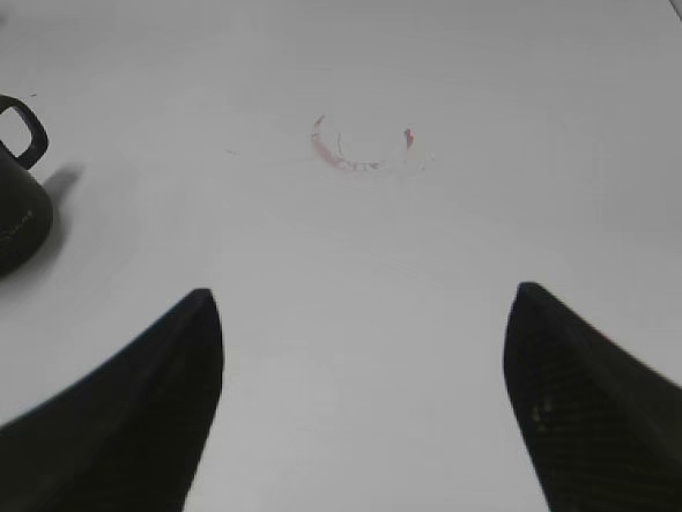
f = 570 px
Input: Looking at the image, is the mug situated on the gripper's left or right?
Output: left
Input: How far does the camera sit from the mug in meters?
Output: roughly 0.373 m
